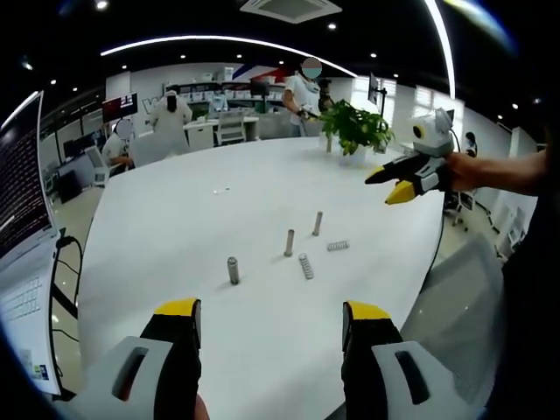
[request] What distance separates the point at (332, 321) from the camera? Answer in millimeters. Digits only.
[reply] 239
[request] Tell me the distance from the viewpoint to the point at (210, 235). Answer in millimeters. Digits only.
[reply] 390
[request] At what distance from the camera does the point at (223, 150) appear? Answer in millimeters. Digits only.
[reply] 991
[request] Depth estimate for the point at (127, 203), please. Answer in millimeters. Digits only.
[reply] 491
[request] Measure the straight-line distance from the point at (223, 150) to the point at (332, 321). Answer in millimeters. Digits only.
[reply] 1005
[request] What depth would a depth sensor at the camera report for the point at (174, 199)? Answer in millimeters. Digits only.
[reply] 517
